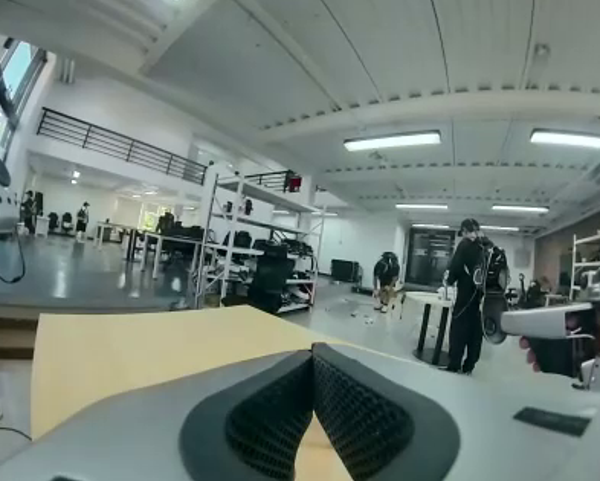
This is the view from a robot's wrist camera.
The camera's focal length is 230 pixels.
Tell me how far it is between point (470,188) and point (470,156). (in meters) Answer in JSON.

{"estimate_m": 1.55}

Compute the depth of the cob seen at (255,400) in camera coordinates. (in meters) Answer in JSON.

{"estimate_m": null}

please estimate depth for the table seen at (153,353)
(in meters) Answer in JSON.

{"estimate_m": 0.58}

